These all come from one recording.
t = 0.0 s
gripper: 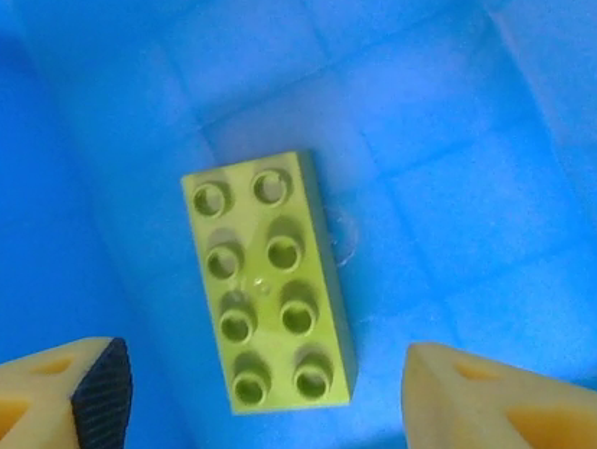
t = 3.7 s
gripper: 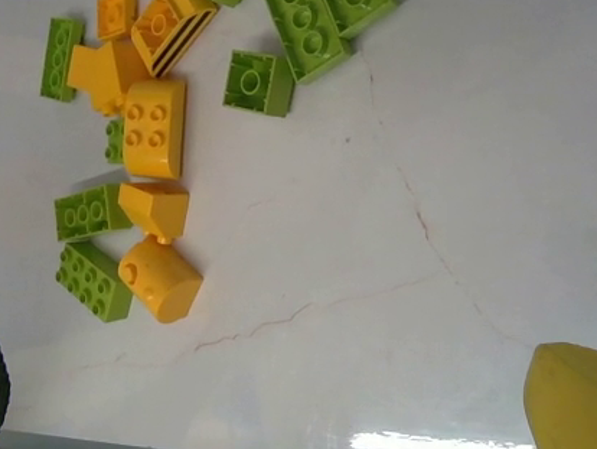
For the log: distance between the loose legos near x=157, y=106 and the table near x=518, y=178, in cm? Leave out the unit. 20.7
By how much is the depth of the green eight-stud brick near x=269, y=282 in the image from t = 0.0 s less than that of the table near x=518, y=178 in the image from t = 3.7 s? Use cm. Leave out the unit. 9.6
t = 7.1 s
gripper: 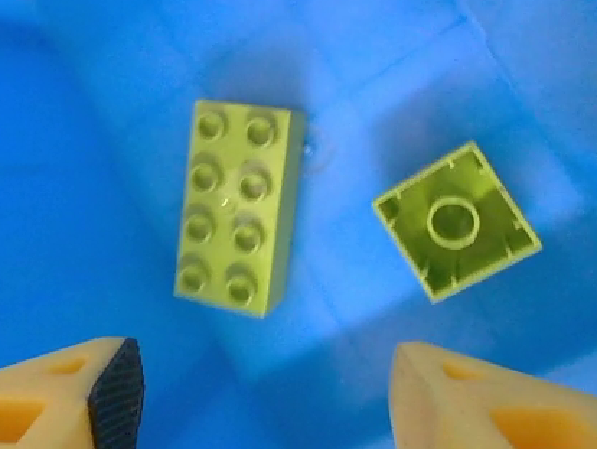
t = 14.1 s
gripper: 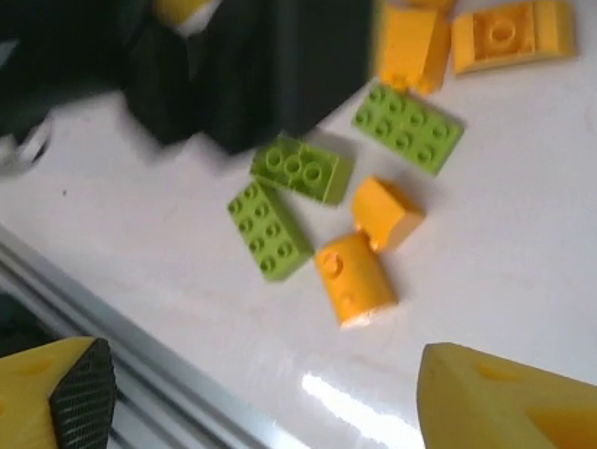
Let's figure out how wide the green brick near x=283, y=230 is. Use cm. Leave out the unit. 3.8
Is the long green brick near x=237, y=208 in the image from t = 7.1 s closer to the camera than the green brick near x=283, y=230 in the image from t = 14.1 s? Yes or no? yes
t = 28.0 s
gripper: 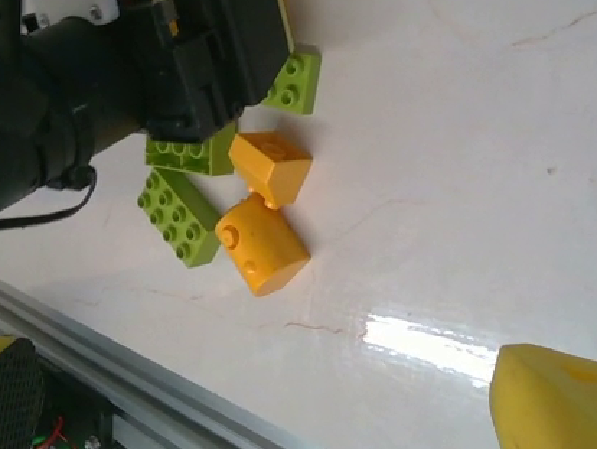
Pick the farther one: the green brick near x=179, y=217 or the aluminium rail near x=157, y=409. aluminium rail
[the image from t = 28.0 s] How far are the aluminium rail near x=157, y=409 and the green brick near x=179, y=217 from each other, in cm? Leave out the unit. 16.6
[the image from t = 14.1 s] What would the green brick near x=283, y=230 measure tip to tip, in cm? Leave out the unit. 6.6
